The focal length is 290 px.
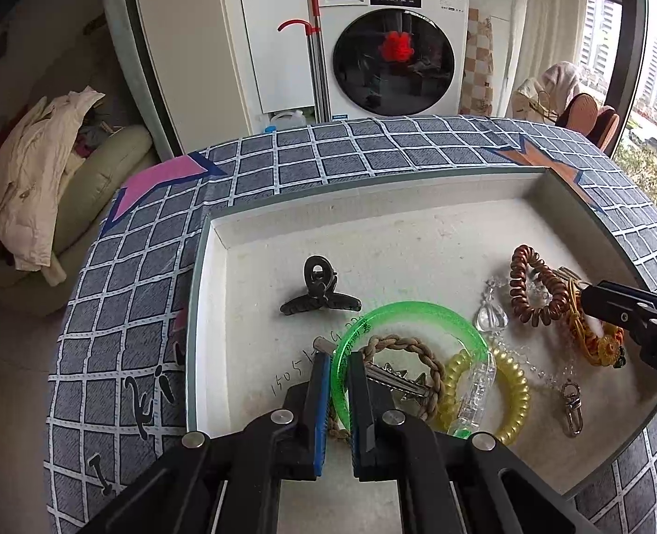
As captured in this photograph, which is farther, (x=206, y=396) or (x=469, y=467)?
(x=206, y=396)

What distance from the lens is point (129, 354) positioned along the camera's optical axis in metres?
0.159

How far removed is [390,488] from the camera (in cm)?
10.0

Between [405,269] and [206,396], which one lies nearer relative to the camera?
[206,396]

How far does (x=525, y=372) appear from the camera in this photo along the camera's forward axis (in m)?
0.123

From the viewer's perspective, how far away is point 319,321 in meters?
0.158

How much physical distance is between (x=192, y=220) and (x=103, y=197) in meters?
0.608

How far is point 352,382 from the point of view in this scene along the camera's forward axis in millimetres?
97

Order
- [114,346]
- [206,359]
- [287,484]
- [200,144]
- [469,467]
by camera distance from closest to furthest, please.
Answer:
[469,467] < [287,484] < [206,359] < [114,346] < [200,144]

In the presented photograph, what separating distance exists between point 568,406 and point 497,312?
74 mm

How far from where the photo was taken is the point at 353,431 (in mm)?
75

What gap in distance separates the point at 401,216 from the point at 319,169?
0.334ft

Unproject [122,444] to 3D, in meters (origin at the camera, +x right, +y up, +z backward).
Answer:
(-0.132, -0.106, -0.119)

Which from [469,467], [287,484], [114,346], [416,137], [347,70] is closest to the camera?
[469,467]

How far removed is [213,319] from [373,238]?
4.54 inches

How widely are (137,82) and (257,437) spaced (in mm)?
1057

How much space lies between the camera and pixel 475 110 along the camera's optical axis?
1096 millimetres

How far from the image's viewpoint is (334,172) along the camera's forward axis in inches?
10.18

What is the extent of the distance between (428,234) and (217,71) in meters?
0.849

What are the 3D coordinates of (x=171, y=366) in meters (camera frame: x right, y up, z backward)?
(-0.097, -0.059, -0.150)

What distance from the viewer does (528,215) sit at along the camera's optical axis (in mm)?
203

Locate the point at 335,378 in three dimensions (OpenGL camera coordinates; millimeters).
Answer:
(3, -49, -119)
